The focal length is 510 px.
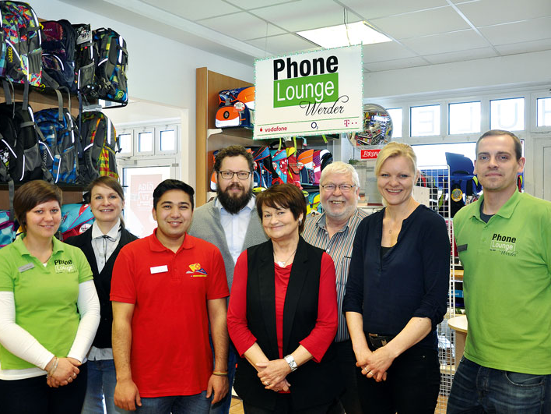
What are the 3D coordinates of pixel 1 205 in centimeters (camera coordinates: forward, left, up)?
(338, 181, 1)

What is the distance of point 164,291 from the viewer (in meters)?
2.13

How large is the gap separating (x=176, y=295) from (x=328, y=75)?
2009 mm

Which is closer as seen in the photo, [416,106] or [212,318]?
[212,318]

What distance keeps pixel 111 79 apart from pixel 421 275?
2.71 m

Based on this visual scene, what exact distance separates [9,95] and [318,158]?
310 centimetres

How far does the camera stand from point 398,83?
22.9ft

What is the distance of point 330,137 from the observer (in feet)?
17.3

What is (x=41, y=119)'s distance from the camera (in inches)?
128

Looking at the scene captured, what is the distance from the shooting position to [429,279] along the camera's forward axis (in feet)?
6.46

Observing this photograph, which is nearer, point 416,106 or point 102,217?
point 102,217

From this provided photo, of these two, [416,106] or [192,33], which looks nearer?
[192,33]

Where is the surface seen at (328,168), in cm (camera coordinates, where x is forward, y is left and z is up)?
(278, -28, 21)

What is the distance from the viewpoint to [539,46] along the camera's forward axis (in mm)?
5864

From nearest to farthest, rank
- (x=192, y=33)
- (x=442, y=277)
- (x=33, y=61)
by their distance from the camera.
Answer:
(x=442, y=277), (x=33, y=61), (x=192, y=33)

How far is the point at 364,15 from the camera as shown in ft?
16.1

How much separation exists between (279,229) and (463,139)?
5.42 metres

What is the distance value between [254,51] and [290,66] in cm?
267

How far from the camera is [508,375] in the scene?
80.2 inches

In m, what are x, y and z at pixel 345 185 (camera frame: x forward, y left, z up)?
(2.67, -0.36, 0.11)

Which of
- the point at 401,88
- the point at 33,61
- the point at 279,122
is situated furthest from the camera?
the point at 401,88

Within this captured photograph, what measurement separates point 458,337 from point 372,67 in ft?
14.3

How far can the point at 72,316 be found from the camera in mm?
2339
